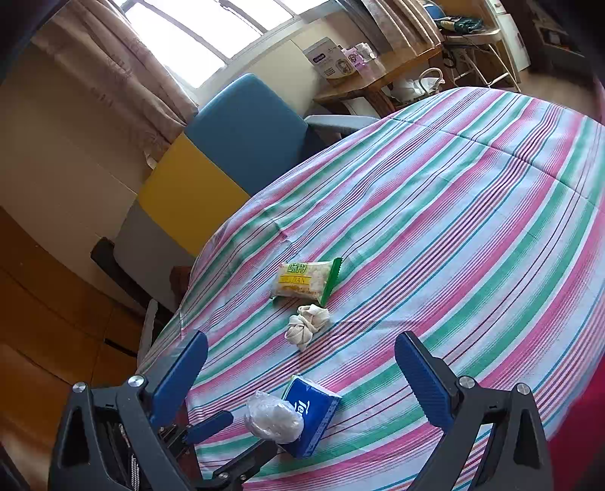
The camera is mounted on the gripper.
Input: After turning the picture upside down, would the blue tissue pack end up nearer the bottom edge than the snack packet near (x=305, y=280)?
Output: no
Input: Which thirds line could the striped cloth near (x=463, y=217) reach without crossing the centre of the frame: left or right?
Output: right
